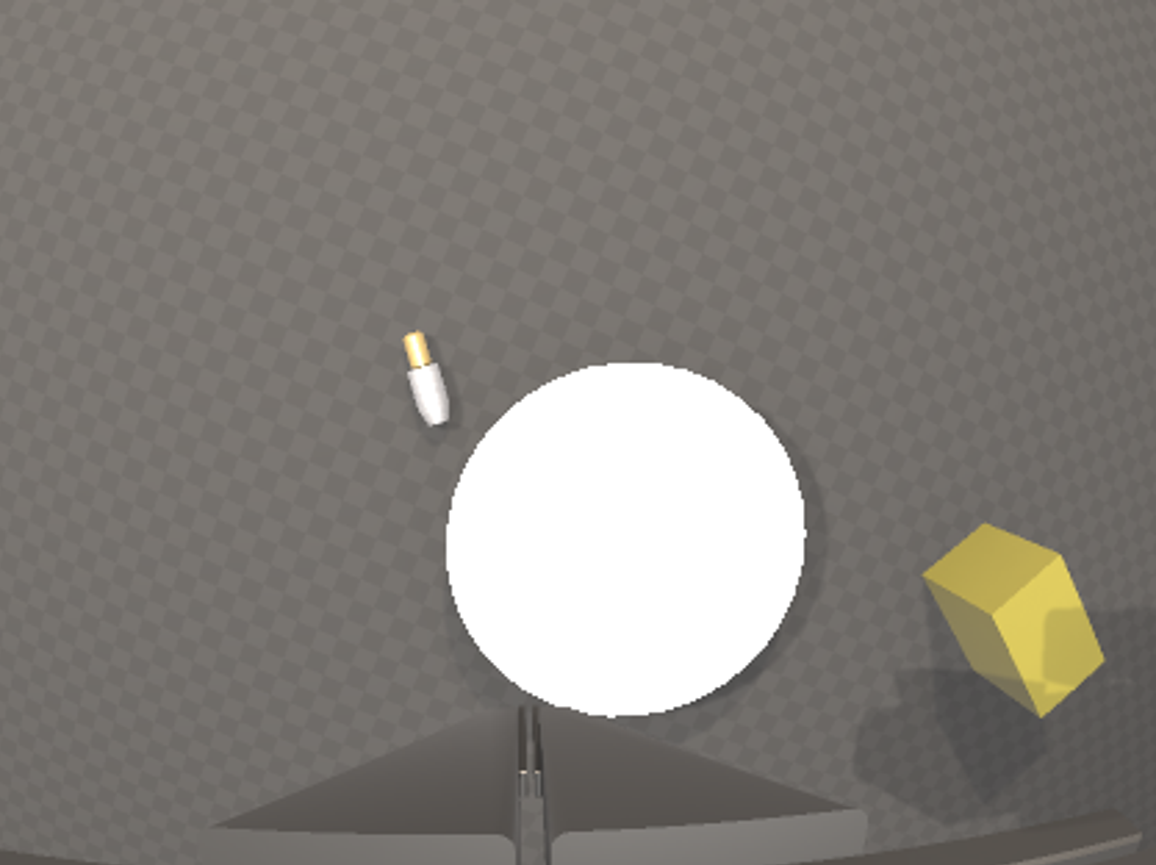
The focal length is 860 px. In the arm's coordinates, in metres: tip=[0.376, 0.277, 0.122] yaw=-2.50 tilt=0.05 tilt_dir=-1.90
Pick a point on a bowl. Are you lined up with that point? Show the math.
Bowl: pixel (625, 539)
Going straight down, the gripper lands at: (498, 478)
Error right in the image ≈ 0.052 m
Error up in the image ≈ -0.029 m
Image right, in the arm's axes = (cos(yaw), sin(yaw)) = (cos(-2.50), sin(-2.50)) = (-0.801, -0.598)
Image up, in the arm's axes = (-sin(yaw), cos(yaw)) = (0.598, -0.801)
Move = error right · image right + error up · image up = 0.052 · (-0.801, -0.598) + (-0.029) · (0.598, -0.801) = (-0.059, -0.008) m
Goal = tip + move = (0.376, 0.277) + (-0.059, -0.008) = (0.317, 0.269) m
Distance to move = √((-0.059)² + (-0.008)²) = 0.060 m
Lined up (within 0.02 m)? 0.060 ≥ 0.02, so no
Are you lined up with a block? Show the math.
Block: pixel (1016, 616)
Going straight down, the gripper lands at: (498, 478)
Error right in the image ≈ 0.206 m
Error up in the image ≈ -0.055 m
Image right, in the arm's axes = (cos(yaw), sin(yaw)) = (cos(-2.50), sin(-2.50)) = (-0.801, -0.598)
Image up, in the arm's axes = (-sin(yaw), cos(yaw)) = (0.598, -0.801)
Move = error right · image right + error up · image up = 0.206 · (-0.801, -0.598) + (-0.055) · (0.598, -0.801) = (-0.198, -0.079) m
Goal = tip + move = (0.376, 0.277) + (-0.198, -0.079) = (0.178, 0.198) m
Distance to move = √((-0.198)² + (-0.079)²) = 0.213 m
Lined up (within 0.02 m)? 0.213 ≥ 0.02, so no
